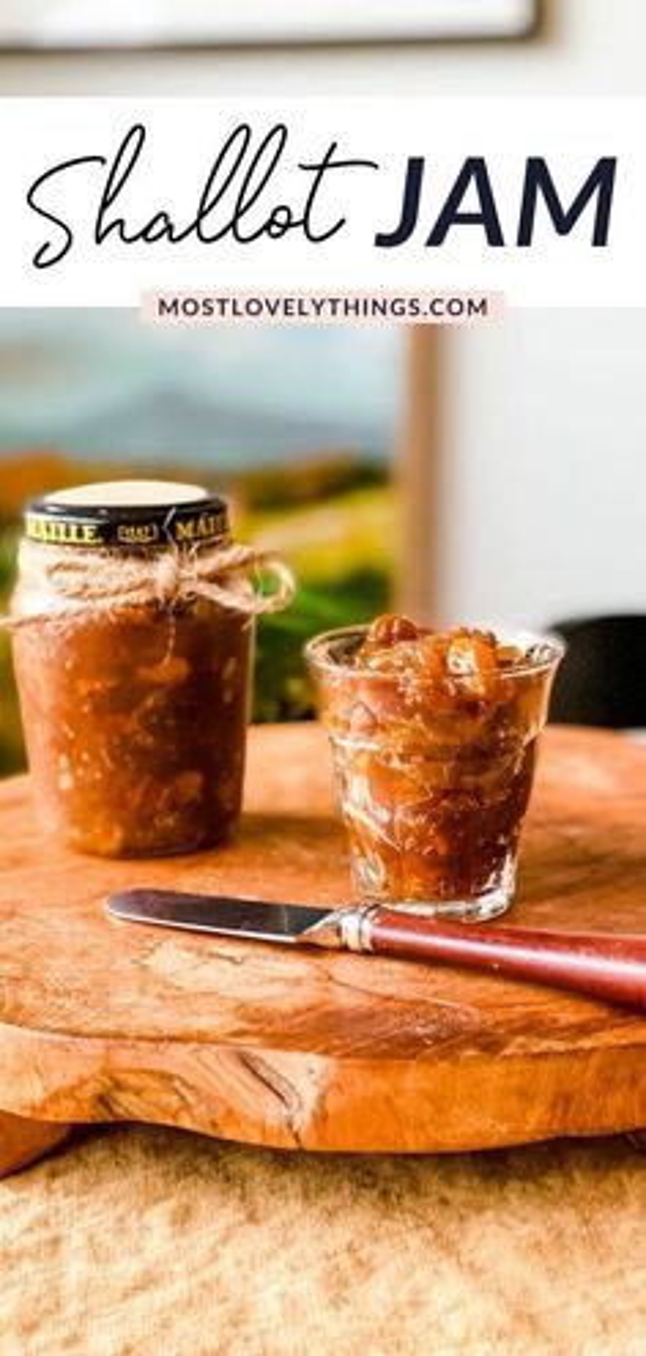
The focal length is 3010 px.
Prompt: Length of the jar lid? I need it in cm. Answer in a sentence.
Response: That's around 5.7 centimetres.

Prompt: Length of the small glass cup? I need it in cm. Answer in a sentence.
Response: That's around 8.1 centimetres.

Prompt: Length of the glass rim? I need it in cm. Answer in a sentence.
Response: That's around 7.1 centimetres.

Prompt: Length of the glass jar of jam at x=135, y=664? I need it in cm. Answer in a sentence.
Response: That's around 10.6 centimetres.

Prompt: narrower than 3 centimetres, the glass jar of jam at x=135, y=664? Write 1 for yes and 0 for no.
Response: 0

